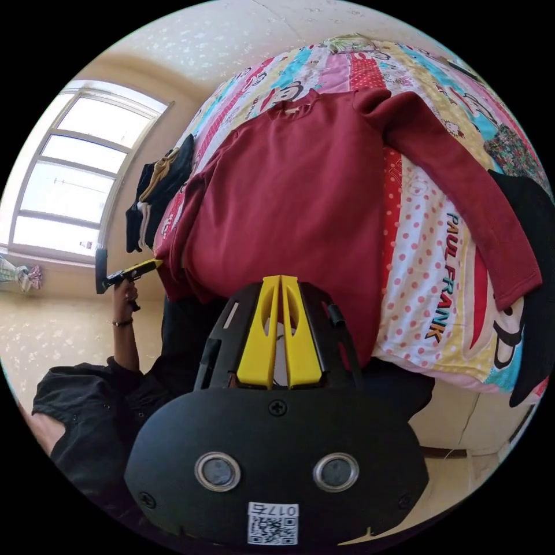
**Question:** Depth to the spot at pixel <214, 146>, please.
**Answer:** 51.1 cm

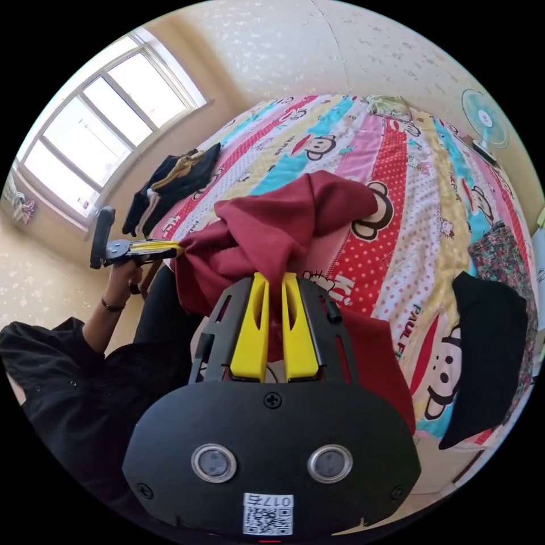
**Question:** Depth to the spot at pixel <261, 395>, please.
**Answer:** 4.6 cm

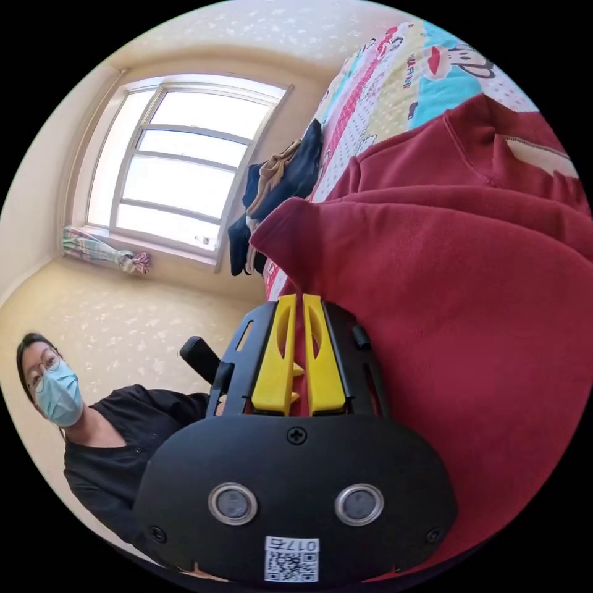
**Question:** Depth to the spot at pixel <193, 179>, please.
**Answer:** 133.7 cm

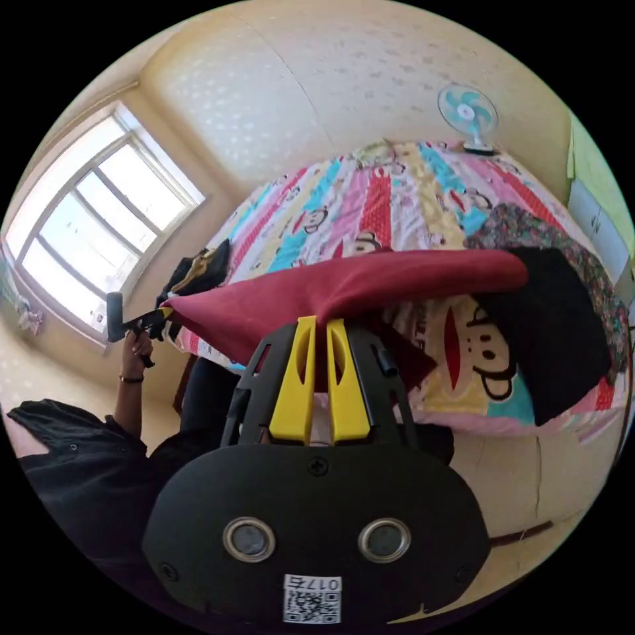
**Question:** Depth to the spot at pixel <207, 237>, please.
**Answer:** 179.4 cm

